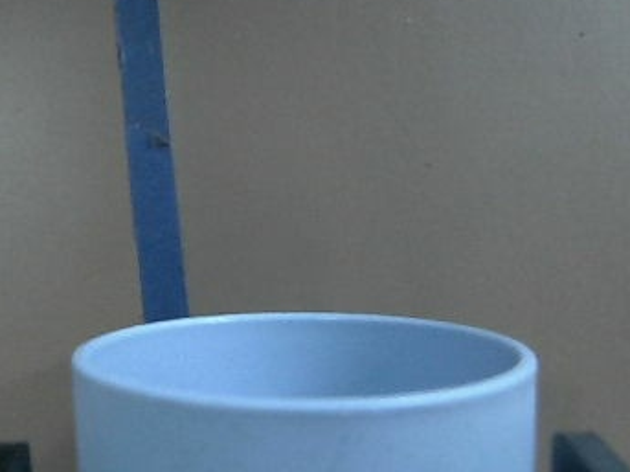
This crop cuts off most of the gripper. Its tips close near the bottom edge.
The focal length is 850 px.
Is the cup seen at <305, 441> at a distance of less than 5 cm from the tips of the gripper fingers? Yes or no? yes
